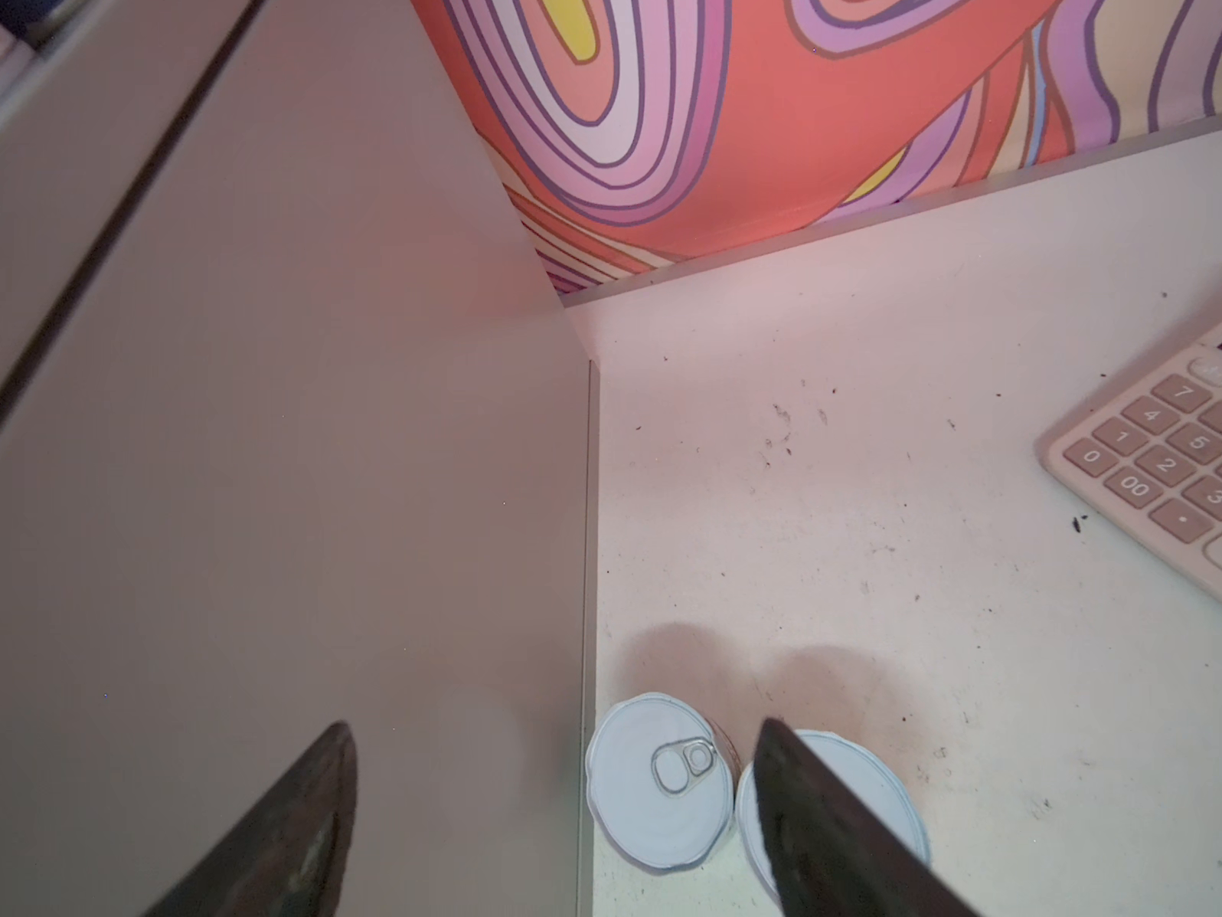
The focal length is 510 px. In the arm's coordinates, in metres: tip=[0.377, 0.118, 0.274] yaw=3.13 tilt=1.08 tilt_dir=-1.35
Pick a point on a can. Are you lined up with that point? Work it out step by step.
Can: at (660, 755)
Where the gripper would land, going straight down: (705, 783)
Error right in the picture ~ -0.020 m
Error up in the picture ~ 0.012 m
Picture right, in the arm's axes = (cos(yaw), sin(yaw)) = (cos(3.13), sin(3.13)) = (-1.000, 0.012)
Picture up, in the arm's axes = (-sin(yaw), cos(yaw)) = (-0.012, -1.000)
Move = error right * picture right + error up * picture up = -0.020 * (-1.000, 0.012) + 0.012 * (-0.012, -1.000) = (0.020, -0.012) m
Target = tip + move = (0.377, 0.118) + (0.020, -0.012) = (0.397, 0.106) m
Length of the move = sqrt(0.020**2 + (-0.012)**2) = 0.023 m
Lined up (within 0.02 m)? 0.023 >= 0.02, so no
